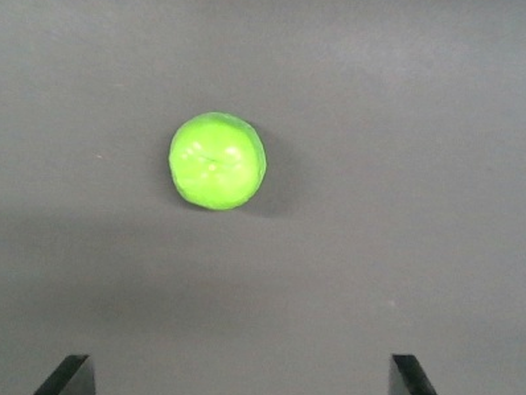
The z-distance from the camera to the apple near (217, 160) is 36 centimetres.
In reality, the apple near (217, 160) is 7 centimetres wide.
